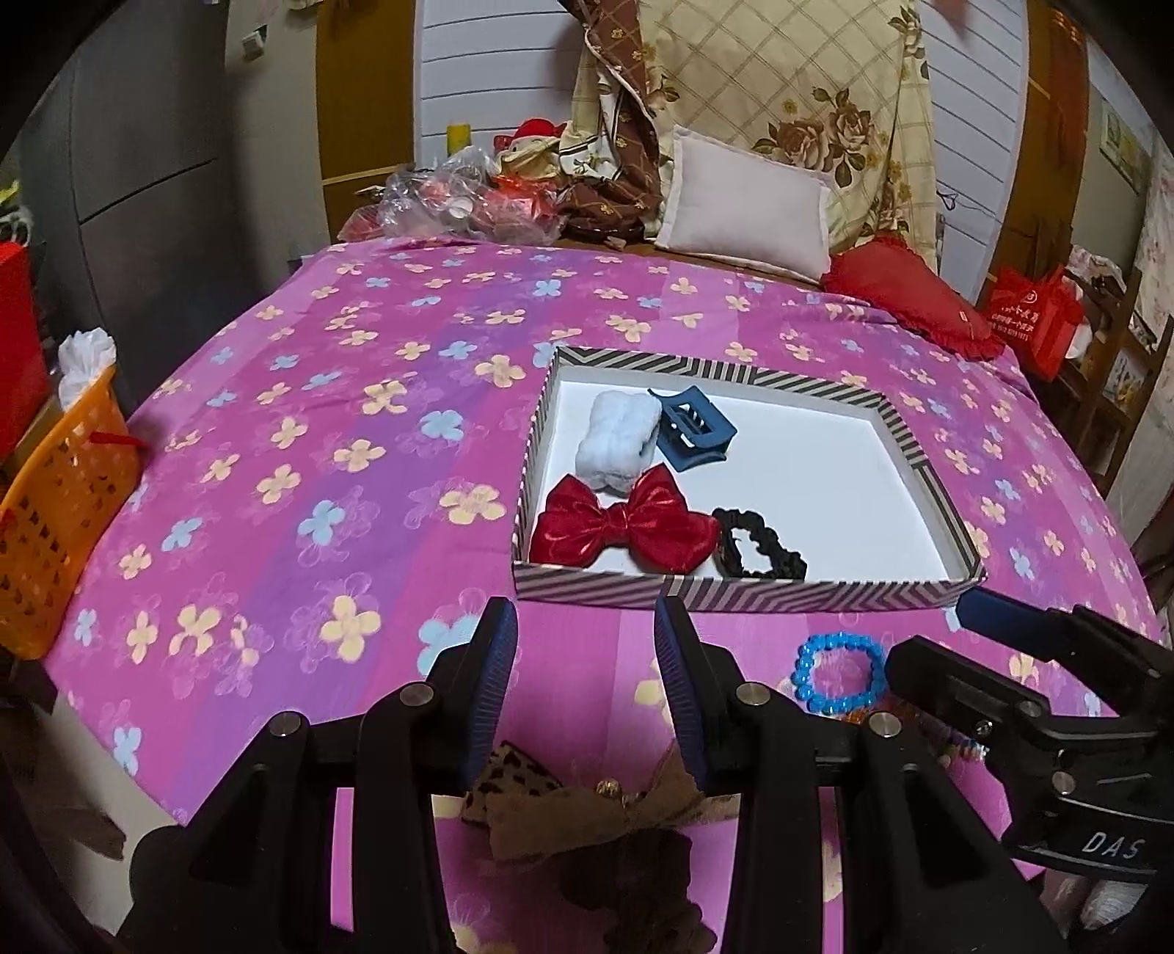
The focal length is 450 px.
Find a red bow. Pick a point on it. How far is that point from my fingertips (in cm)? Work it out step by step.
Where the fingertips would meet: pixel (587, 610), depth ~ 13.1 cm
Red bow: pixel (670, 538), depth ~ 25.4 cm
Forward = object depth - fingertip depth = 25.4 - 13.1 = 12.3 cm
Right of the fingertips ~ 4.7 cm
Down from the fingertips ~ -0.9 cm
Distance = sqrt(forward**2 + right**2 + down**2) = sqrt(12.3**2 + 4.7**2 + (-0.9)**2) = 13.2 cm
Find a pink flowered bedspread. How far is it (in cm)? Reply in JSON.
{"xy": [312, 534], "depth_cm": 26.9}
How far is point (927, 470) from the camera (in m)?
0.31
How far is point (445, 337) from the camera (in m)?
0.46
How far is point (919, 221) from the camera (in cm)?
75.0
